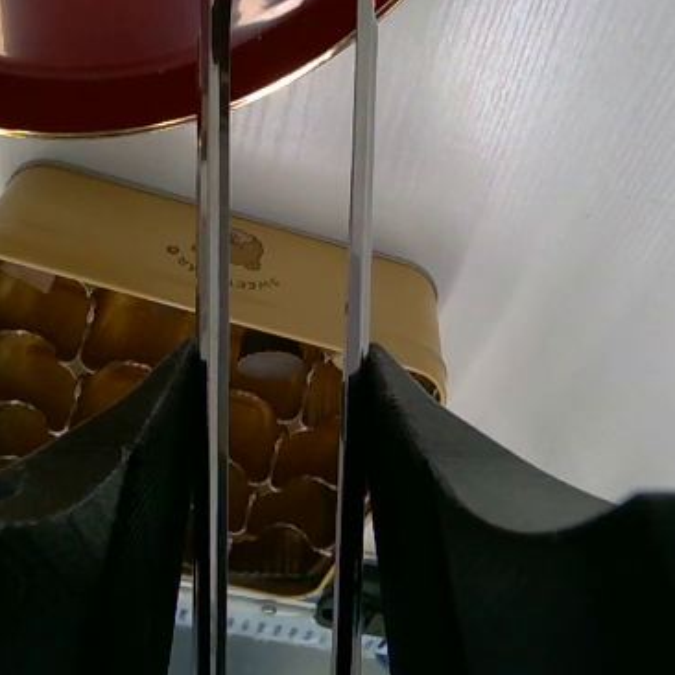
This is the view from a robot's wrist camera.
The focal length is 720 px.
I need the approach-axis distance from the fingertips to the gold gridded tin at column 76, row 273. 6.7 centimetres ahead.
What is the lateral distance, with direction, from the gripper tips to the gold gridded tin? Best guess: 6.9 centimetres left.
